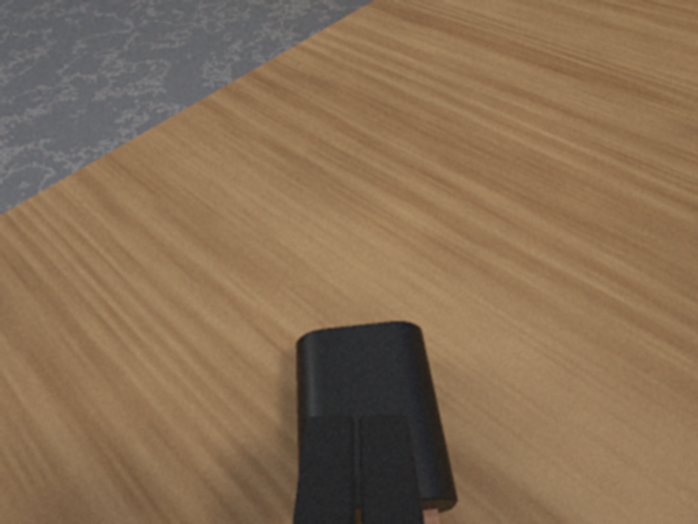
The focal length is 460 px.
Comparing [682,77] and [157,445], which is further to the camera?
[682,77]

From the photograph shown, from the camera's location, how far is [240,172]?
0.211 m

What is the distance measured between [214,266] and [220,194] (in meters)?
0.041

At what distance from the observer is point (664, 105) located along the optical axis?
0.222 meters

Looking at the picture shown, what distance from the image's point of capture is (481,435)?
134 mm

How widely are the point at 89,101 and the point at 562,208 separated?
82.33 inches

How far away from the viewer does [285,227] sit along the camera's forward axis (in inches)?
7.42

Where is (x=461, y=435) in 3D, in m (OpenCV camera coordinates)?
(0.033, 0.051, 0.134)

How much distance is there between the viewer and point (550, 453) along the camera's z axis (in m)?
0.130

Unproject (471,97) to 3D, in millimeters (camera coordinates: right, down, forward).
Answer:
(63, -85, 235)

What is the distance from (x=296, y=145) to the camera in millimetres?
220

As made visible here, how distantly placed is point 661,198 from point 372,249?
12.0 cm

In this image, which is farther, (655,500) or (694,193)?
(694,193)

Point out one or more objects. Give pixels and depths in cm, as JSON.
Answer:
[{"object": "plug", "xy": [378, 386], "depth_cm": 12.0}]

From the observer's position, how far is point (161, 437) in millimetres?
139

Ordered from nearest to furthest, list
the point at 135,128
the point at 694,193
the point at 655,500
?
1. the point at 655,500
2. the point at 694,193
3. the point at 135,128

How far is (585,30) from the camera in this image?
269 mm

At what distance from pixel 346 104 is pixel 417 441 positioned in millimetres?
180
